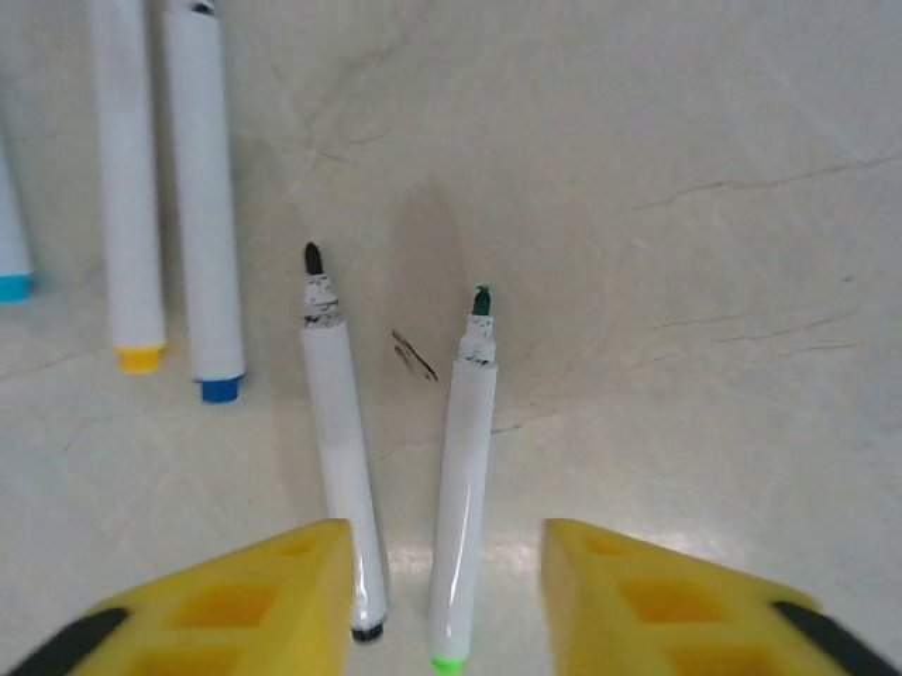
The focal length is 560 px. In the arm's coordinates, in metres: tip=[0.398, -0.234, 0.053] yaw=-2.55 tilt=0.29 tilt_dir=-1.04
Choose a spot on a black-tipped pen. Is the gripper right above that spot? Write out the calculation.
Black-tipped pen: pixel (312, 254)
Where the gripper would land: (443, 475)
Gap right in the picture ≈ -0.026 m
Gap up in the picture ≈ 0.050 m
Picture right, in the arm's axes = (cos(yaw), sin(yaw)) = (cos(-2.55), sin(-2.55)) = (-0.830, -0.558)
Picture up, in the arm's axes = (-sin(yaw), cos(yaw)) = (0.558, -0.830)
Move = gap right * picture right + gap up * picture up = -0.026 * (-0.830, -0.558) + 0.050 * (0.558, -0.830) = (0.049, -0.027) m
Target = tip + move = (0.398, -0.234) + (0.049, -0.027) = (0.447, -0.261) m
Length of the move = sqrt(0.049^2 + (-0.027)^2) = 0.056 m
Lined up (within 0.02 m)? 0.056 >= 0.02, so no
